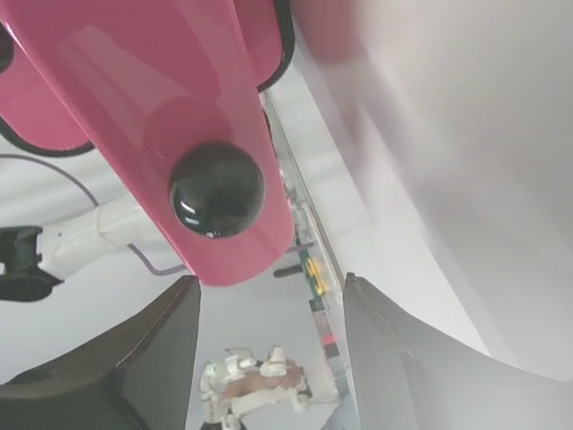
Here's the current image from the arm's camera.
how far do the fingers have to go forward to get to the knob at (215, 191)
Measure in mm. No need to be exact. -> 13 mm
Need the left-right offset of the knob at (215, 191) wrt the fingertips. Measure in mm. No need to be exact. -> Left 16 mm
